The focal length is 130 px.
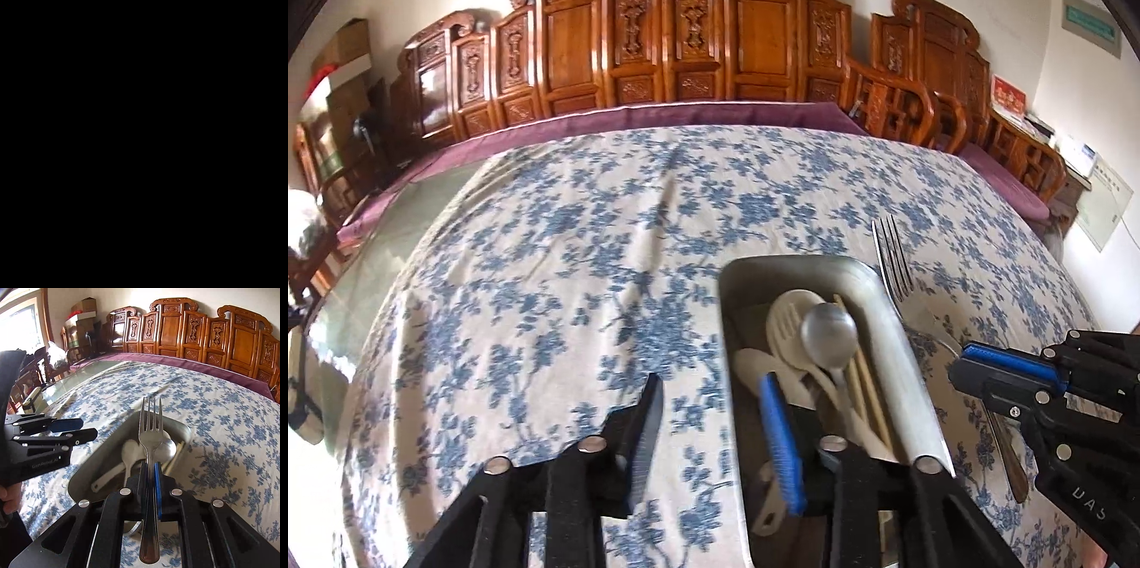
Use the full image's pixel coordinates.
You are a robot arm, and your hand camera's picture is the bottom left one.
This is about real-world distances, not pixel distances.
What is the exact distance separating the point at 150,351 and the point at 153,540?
4.908ft

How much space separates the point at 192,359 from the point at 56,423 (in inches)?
48.95

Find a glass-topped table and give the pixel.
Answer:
(91, 369)

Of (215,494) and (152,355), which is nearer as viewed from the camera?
(215,494)

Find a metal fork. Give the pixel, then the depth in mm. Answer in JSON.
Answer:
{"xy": [150, 432], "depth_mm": 153}

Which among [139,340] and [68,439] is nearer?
[68,439]

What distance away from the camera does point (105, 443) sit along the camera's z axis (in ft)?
0.726

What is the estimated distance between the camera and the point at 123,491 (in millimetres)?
77

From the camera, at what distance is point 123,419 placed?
1.110 ft

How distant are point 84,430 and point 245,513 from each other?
287mm

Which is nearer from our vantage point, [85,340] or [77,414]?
[77,414]

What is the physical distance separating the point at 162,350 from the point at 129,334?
1.678 ft

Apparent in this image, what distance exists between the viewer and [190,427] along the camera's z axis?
294mm

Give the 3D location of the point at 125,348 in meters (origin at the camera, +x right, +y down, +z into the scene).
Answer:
(-0.203, -0.984, 1.431)

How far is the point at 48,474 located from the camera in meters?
0.238

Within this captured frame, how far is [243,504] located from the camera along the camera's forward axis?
14.7 centimetres

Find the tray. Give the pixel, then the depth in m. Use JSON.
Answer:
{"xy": [182, 426], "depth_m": 0.227}

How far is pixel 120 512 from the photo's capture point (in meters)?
0.061

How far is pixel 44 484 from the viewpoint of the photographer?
0.219 m

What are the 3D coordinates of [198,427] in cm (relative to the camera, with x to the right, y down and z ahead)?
(13.6, -0.3, 29.1)
